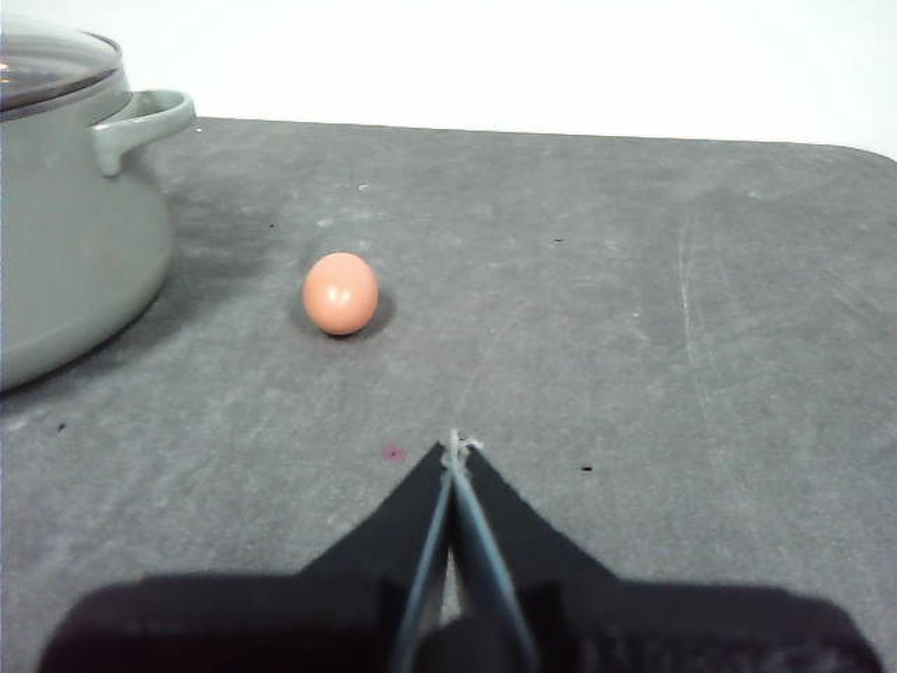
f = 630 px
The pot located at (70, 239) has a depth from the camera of 29 cm.
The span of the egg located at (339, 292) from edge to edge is 4 cm.
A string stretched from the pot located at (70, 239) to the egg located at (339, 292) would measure 13 cm.
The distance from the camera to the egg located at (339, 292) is 35 cm.
